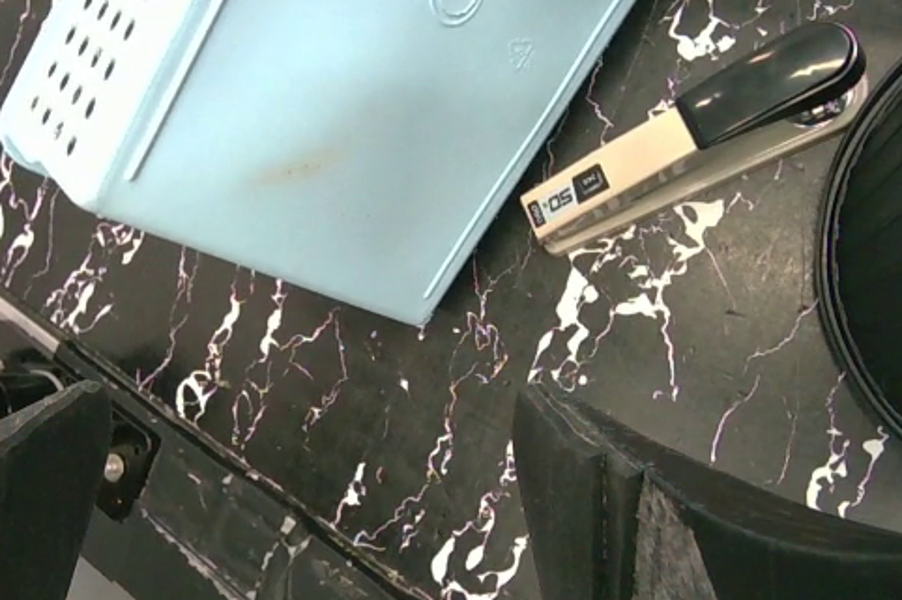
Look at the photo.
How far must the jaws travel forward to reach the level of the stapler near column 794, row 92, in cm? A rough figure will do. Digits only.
16
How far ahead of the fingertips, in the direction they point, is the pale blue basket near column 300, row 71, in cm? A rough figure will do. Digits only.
14
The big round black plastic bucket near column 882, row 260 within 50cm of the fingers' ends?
yes
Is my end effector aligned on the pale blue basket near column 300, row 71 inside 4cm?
yes
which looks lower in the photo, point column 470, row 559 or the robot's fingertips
point column 470, row 559
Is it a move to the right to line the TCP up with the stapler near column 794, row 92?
yes
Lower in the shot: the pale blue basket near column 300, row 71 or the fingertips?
the fingertips
